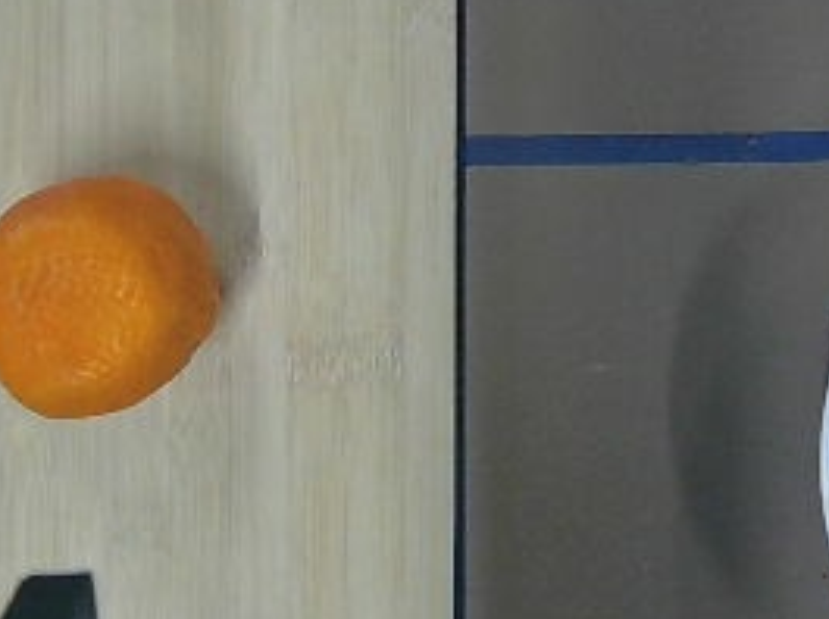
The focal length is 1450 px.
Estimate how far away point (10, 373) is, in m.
0.426
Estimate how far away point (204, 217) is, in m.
0.475
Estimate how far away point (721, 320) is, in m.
0.490
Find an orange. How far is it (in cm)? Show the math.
Pixel: (98, 295)
Edge pixels: (42, 189), (147, 398)
Span in the image = √((147 − 42)² + (398 − 189)²) = 234 px
Real span ≈ 7.0 cm
Distance from the camera = focal length × real span ÷ span in the image = 1450 × 7.0 ÷ 234 = 43.4 cm
